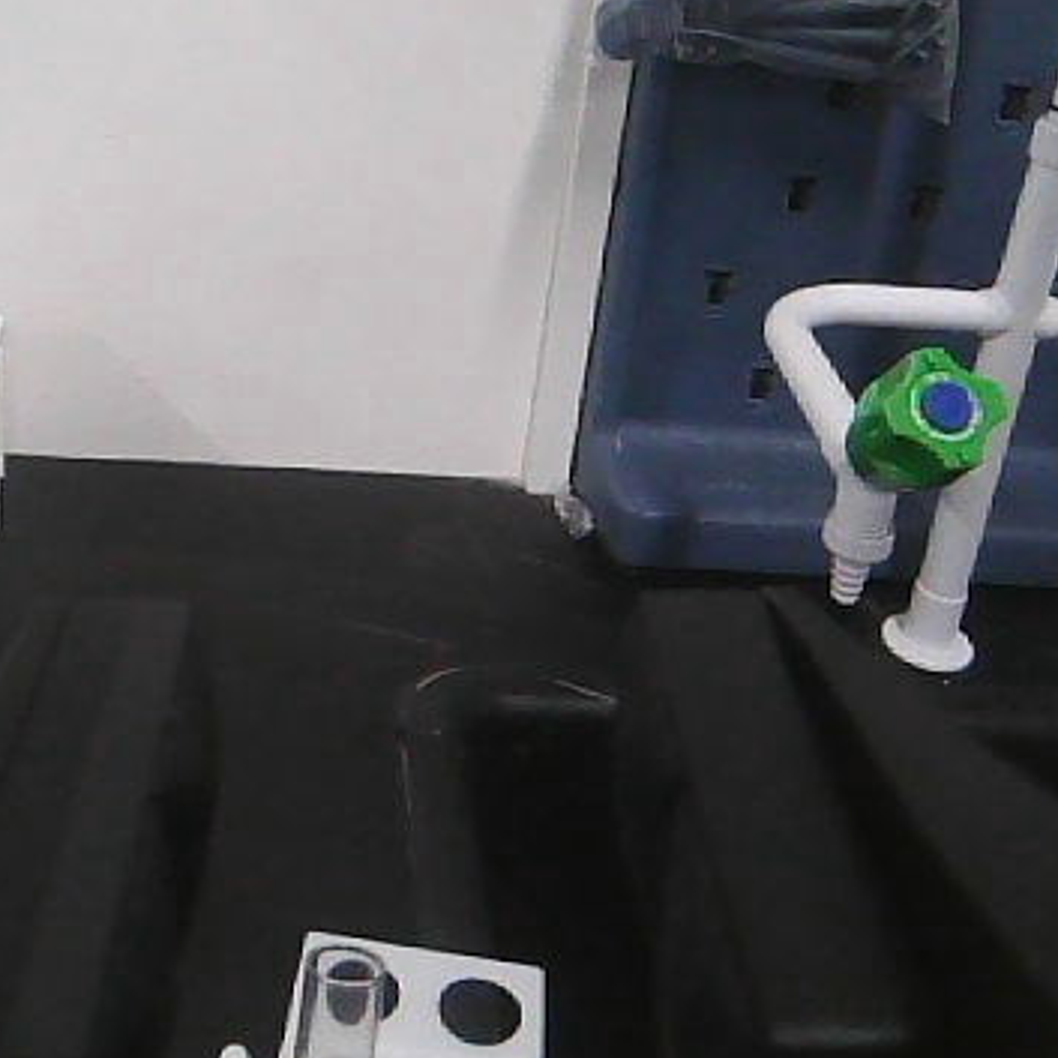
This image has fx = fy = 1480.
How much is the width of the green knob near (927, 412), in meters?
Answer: 0.04 meters
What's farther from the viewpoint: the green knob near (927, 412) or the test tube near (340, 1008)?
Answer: the green knob
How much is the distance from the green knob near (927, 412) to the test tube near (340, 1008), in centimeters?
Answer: 25 centimeters
